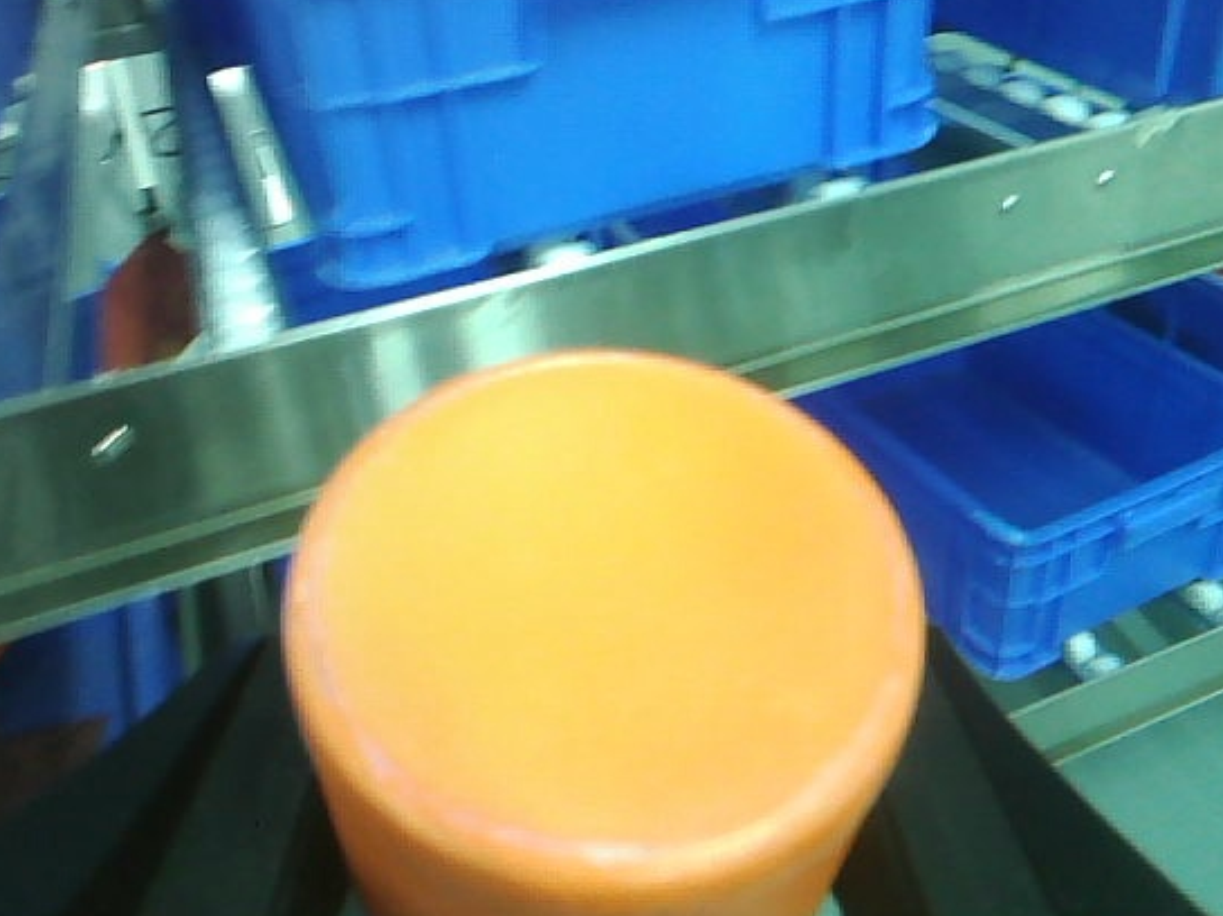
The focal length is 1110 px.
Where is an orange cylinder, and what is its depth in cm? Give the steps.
Pixel: (602, 616)
Opposite edges: (286, 661), (923, 661)
Apparent size = 923 - 286 = 637 px
Real size: about 4.6 cm
Distance from the camera = focal length * real size / apparent size = 1110 * 4.6 / 637 = 8.0 cm
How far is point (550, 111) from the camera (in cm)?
50.2
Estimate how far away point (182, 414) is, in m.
0.428
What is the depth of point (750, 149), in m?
0.551
